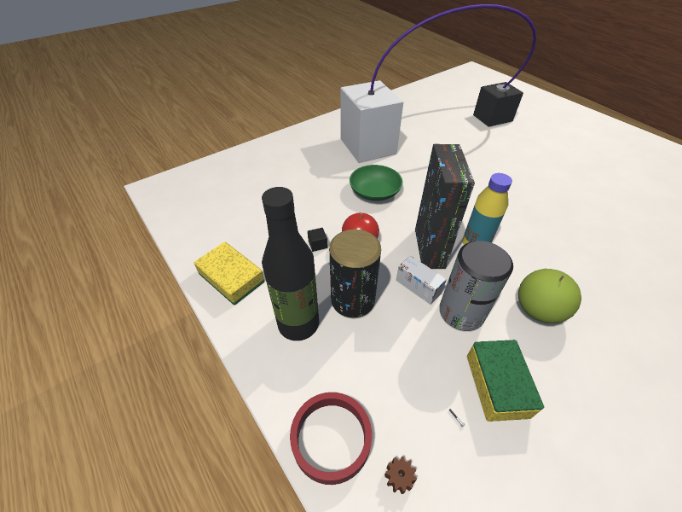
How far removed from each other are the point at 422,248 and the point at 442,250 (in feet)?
0.13

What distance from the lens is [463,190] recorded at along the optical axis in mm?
469

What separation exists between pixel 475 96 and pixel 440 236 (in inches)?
25.69

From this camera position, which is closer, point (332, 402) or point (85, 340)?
point (332, 402)

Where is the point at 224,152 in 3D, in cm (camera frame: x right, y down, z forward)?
(-26.1, -23.2, 81.3)

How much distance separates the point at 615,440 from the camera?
419mm

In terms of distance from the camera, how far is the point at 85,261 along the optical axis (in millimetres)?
1569

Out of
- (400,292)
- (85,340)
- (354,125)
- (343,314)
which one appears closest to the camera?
(343,314)

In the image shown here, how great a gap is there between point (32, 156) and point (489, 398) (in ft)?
8.80

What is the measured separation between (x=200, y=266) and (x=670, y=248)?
779 millimetres

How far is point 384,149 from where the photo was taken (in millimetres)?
785

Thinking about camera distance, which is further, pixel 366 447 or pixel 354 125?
pixel 354 125

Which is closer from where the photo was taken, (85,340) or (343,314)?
(343,314)

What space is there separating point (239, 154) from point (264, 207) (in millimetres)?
516

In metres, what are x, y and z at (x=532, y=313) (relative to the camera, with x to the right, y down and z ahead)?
(0.264, 0.079, 0.500)

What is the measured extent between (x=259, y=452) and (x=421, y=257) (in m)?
0.84

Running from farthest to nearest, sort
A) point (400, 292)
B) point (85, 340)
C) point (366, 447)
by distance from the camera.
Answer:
point (85, 340), point (400, 292), point (366, 447)

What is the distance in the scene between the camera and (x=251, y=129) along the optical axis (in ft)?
7.55

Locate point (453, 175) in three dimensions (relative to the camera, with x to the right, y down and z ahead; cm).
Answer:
(14.6, -10.4, 47.0)

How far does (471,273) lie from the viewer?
430 mm

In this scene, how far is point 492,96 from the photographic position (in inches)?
33.28

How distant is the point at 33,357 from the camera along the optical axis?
1274mm

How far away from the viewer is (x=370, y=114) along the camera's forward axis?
710 millimetres
